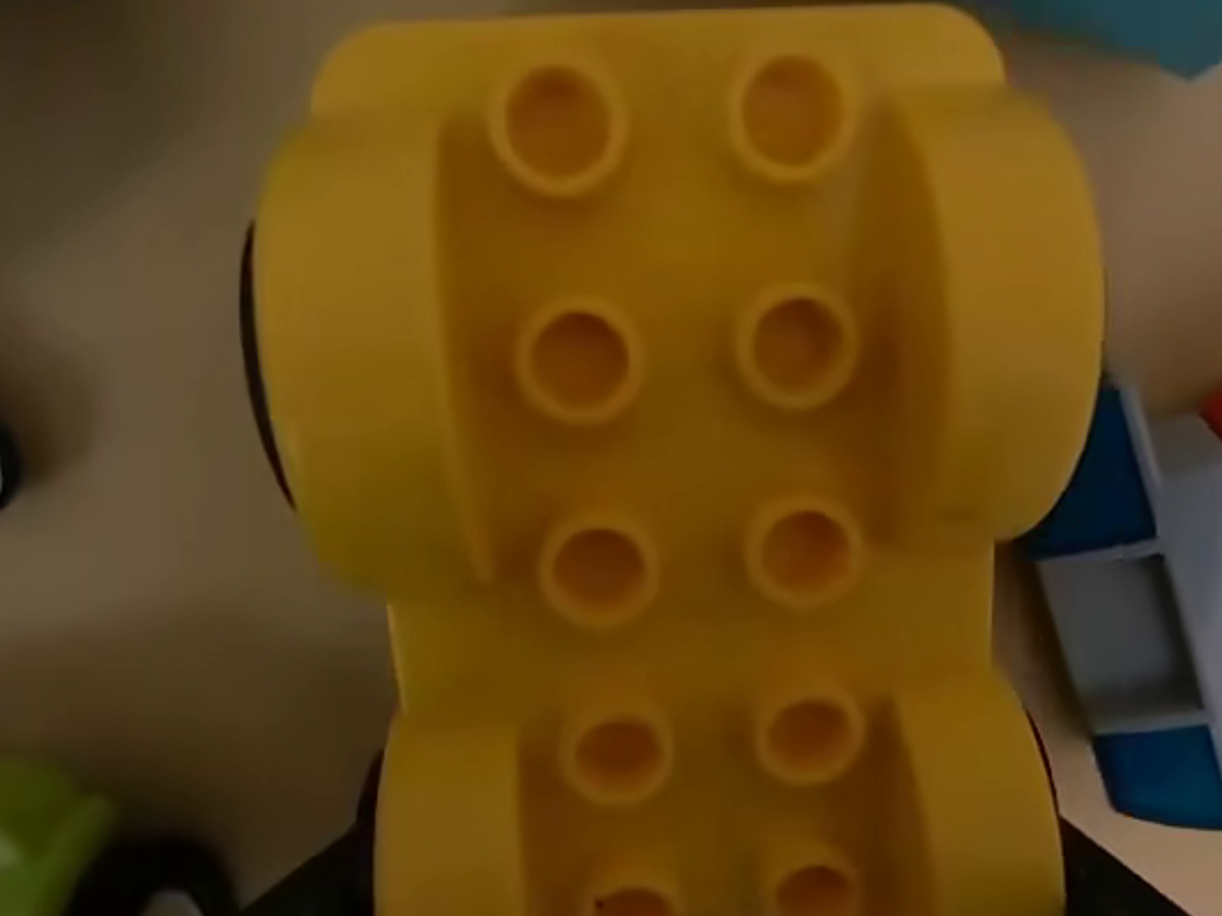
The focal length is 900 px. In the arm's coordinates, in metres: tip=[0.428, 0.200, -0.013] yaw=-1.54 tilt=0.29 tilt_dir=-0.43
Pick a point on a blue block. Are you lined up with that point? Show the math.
Blue block: at (1165, 776)
Spot straight below the gripper: (705, 859)
Gap right in the image ~ 0.049 m
Gap up in the image ~ 0.007 m
Image right, in the arm's axes = (cos(yaw), sin(yaw)) = (cos(-1.54), sin(-1.54)) = (0.031, -1.000)
Image up, in the arm's axes = (-sin(yaw), cos(yaw)) = (1.000, 0.031)
Move = gap right * image right + gap up * image up = 0.049 * (0.031, -1.000) + 0.007 * (1.000, 0.031) = (0.009, -0.049) m
Goal = tip + move = (0.428, 0.200) + (0.009, -0.049) = (0.437, 0.151) m
Distance to move = sqrt(0.009**2 + (-0.049)**2) = 0.050 m
Lined up (within 0.02 m)? 0.050 >= 0.02, so no
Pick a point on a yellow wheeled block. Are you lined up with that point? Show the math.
Yellow wheeled block: at (677, 330)
Spot straight below the gripper: (705, 859)
Gap right in the image ~ -0.004 m
Gap up in the image ~ 0.054 m
Image right, in the arm's axes = (cos(yaw), sin(yaw)) = (cos(-1.54), sin(-1.54)) = (0.031, -1.000)
Image up, in the arm's axes = (-sin(yaw), cos(yaw)) = (1.000, 0.031)
Move = gap right * image right + gap up * image up = -0.004 * (0.031, -1.000) + 0.054 * (1.000, 0.031) = (0.054, 0.006) m
Goal = tip + move = (0.428, 0.200) + (0.054, 0.006) = (0.482, 0.206) m
Distance to move = sqrt(0.054**2 + 0.006**2) = 0.054 m
Lined up (within 0.02 m)? 0.054 >= 0.02, so no
